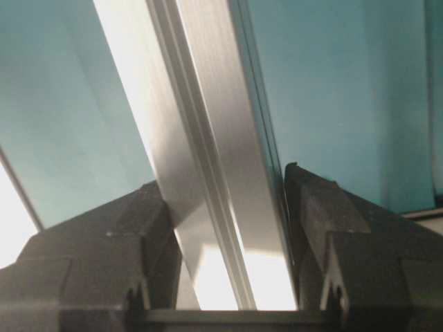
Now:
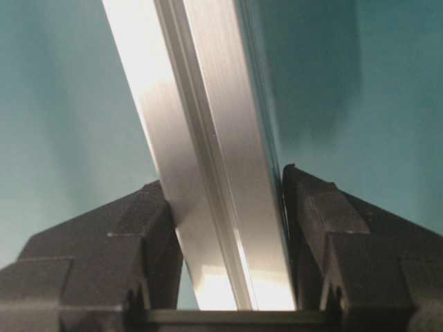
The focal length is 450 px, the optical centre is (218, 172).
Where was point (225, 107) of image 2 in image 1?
moved
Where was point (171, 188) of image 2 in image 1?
moved
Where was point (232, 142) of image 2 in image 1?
moved
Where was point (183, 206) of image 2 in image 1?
moved
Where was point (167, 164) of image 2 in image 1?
moved
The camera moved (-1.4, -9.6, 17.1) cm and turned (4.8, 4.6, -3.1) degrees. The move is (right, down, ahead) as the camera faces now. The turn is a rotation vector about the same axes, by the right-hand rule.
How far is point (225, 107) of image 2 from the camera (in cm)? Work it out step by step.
Same point in image 1: it moved, so can't triangulate
Depth by eye ≈ 11.2 cm
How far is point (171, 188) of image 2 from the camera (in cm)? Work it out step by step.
Same point in image 1: it moved, so can't triangulate
Depth by eye ≈ 12.1 cm
